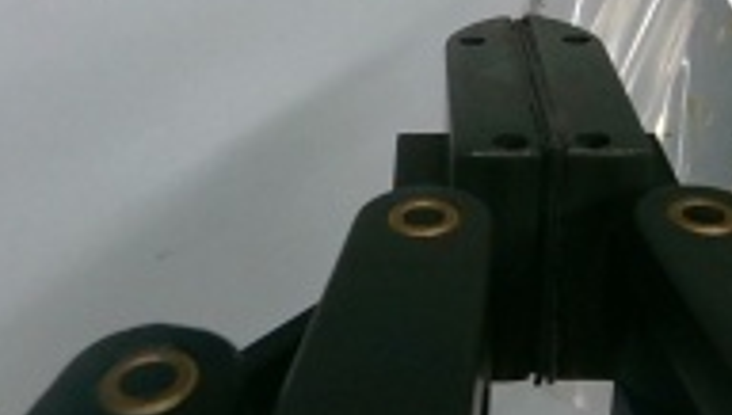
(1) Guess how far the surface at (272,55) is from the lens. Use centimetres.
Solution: Around 13.6 centimetres.
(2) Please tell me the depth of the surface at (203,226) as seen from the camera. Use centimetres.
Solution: Around 12.7 centimetres.
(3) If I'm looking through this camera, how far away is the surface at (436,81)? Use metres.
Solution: Around 0.137 metres.
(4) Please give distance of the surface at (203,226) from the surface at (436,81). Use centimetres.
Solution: Around 4.4 centimetres.
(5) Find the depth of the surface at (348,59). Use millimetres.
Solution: Around 137 millimetres.
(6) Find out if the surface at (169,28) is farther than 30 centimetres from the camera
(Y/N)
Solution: N.
